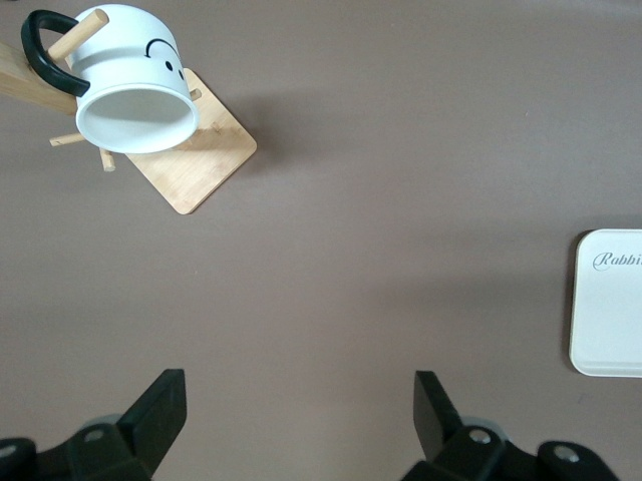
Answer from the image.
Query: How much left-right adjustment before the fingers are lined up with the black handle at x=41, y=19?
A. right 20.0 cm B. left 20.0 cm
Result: B
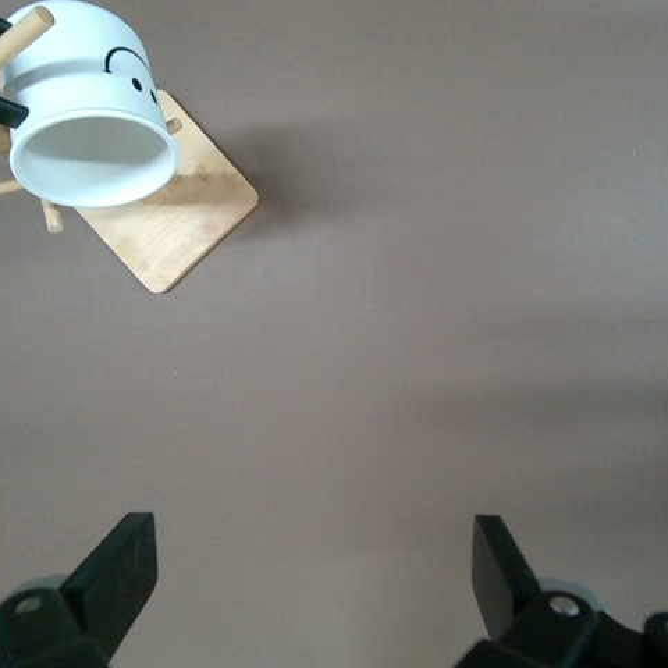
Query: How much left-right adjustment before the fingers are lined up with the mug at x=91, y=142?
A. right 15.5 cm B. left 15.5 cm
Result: B
